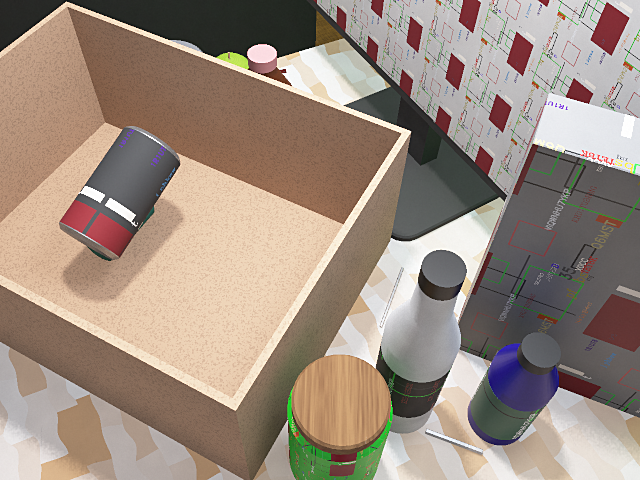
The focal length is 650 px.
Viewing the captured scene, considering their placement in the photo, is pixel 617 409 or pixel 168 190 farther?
pixel 168 190

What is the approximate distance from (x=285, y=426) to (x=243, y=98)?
12.80 inches

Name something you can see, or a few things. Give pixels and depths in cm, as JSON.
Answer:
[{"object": "can", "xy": [121, 192], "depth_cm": 61.6}, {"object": "bottle", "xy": [515, 389], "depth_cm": 51.4}]

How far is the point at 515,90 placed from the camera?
56.8 centimetres

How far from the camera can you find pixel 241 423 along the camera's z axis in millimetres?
458

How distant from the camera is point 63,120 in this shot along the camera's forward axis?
0.752 metres

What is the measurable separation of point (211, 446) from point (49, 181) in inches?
15.75

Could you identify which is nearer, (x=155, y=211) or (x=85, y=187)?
(x=85, y=187)

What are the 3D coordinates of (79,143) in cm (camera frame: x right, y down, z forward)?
(-29.4, -11.8, 79.4)

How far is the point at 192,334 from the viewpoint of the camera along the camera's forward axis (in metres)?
0.650

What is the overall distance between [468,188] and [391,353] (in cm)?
32.9

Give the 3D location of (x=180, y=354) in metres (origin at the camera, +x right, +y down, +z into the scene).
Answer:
(-0.137, 0.112, 0.636)

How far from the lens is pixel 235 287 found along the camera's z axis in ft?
2.242

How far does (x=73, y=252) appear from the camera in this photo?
0.704 metres

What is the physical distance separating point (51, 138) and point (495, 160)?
49.5 cm

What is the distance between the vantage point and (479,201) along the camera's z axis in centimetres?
75.2

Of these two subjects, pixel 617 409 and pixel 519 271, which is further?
pixel 617 409

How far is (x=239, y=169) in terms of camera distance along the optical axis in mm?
756
